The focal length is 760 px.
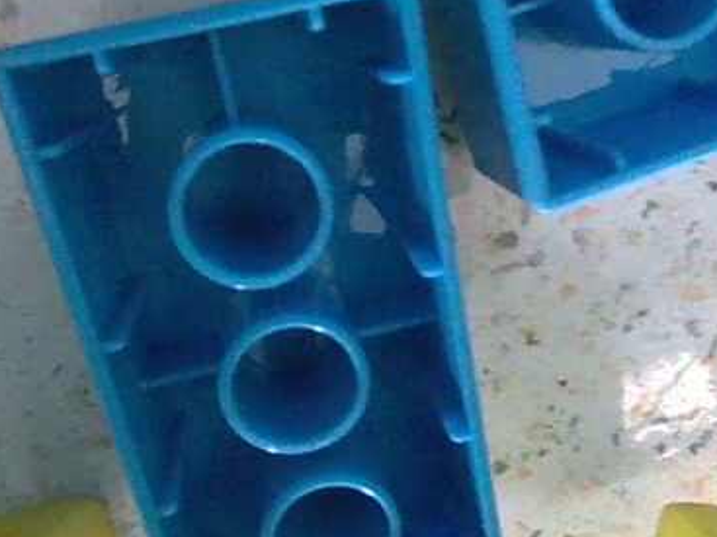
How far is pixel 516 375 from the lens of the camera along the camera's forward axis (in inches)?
3.72

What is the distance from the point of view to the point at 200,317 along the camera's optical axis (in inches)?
3.32

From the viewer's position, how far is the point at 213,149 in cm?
6.9

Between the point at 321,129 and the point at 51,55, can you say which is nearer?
the point at 51,55

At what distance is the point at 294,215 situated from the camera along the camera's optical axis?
0.080 m

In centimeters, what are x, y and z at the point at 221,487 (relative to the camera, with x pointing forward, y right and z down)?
(9.0, -1.6, 2.6)

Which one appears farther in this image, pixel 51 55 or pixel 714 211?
pixel 714 211

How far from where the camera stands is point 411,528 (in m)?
0.095

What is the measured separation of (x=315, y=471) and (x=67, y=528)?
30 millimetres

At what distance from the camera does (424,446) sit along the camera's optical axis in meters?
0.094

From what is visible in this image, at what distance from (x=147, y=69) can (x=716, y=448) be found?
0.284ft

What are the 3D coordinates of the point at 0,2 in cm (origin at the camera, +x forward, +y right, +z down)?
(7.4, -3.5, -2.6)

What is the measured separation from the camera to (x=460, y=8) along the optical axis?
6.5 centimetres

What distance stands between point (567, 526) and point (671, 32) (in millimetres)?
67

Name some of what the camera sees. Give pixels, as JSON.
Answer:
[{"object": "blue brick", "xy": [258, 342]}]

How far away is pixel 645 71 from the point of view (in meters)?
0.082

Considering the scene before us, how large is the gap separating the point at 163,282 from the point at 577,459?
0.058m
